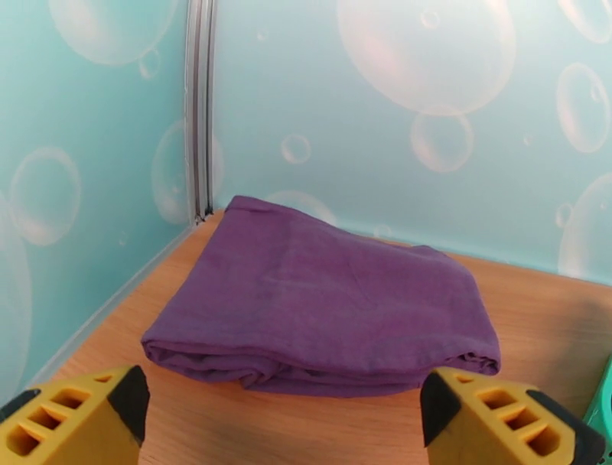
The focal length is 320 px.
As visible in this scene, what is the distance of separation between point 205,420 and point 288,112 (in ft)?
1.431

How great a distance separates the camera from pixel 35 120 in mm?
220

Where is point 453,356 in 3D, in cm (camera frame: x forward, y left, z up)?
(22.0, -13.3, -9.8)

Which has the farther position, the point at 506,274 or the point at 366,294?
the point at 506,274

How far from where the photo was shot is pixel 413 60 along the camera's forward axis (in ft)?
1.285

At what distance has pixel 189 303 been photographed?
289 millimetres

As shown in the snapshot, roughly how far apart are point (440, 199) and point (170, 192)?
43.0cm

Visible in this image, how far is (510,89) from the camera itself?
1.171 ft

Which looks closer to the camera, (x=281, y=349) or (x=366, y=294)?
(x=281, y=349)

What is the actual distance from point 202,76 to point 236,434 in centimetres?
49.5

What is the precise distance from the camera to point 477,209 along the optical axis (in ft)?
1.494

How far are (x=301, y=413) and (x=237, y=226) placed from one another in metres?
0.242

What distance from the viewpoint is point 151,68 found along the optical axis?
1.221 ft

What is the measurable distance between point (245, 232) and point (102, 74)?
267 mm

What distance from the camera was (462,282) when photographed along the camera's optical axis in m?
0.309

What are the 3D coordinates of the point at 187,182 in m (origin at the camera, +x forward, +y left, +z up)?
(0.529, 0.173, 0.090)

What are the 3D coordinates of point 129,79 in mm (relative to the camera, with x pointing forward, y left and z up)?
(338, 205, 201)

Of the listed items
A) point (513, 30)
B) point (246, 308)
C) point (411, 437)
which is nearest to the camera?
point (411, 437)

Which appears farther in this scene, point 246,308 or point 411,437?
point 246,308

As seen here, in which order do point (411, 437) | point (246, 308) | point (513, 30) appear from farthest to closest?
point (513, 30)
point (246, 308)
point (411, 437)

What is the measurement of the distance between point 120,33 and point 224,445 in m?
0.443

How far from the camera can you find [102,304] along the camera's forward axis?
35.8 centimetres

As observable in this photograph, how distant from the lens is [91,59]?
0.872 ft
